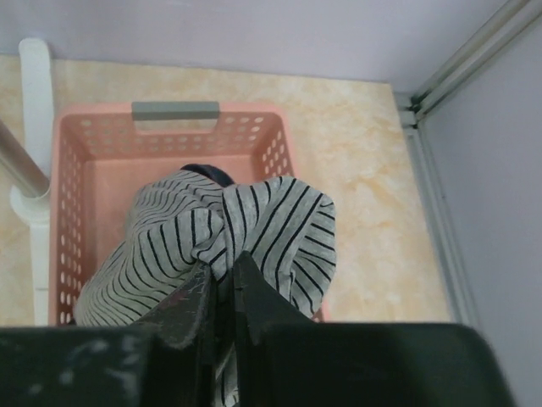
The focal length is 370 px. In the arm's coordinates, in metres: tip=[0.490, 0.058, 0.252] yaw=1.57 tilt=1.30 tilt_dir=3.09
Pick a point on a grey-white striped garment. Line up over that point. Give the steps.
Grey-white striped garment: pixel (196, 220)
Going straight down, the gripper lands at: (231, 256)
Offset right in the image ≈ -0.016 m
Offset up in the image ≈ 0.009 m
Image right, in the arm's axes = (cos(yaw), sin(yaw)) = (cos(1.57), sin(1.57)) = (0.001, 1.000)
Image up, in the arm's axes = (-sin(yaw), cos(yaw)) = (-1.000, 0.001)
Move = offset right * image right + offset up * image up = -0.016 * (0.001, 1.000) + 0.009 * (-1.000, 0.001) = (-0.009, -0.016) m
New position = tip + move = (0.490, 0.058) + (-0.009, -0.016) = (0.481, 0.042) m
Length of the move = sqrt((-0.009)^2 + (-0.016)^2) = 0.018 m
Already lined up (within 0.02 m)? 0.018 < 0.02, so yes
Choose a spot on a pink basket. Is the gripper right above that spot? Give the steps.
Pink basket: pixel (112, 157)
Going straight down, the gripper lands at: (231, 256)
Offset right in the image ≈ -0.093 m
Offset up in the image ≈ 0.163 m
Image right, in the arm's axes = (cos(yaw), sin(yaw)) = (cos(1.57), sin(1.57)) = (0.001, 1.000)
Image up, in the arm's axes = (-sin(yaw), cos(yaw)) = (-1.000, 0.001)
Move = offset right * image right + offset up * image up = -0.093 * (0.001, 1.000) + 0.163 * (-1.000, 0.001) = (-0.163, -0.093) m
New position = tip + move = (0.490, 0.058) + (-0.163, -0.093) = (0.327, -0.035) m
Length of the move = sqrt((-0.163)^2 + (-0.093)^2) = 0.188 m
Lined up (within 0.02 m)? 0.188 >= 0.02, so no
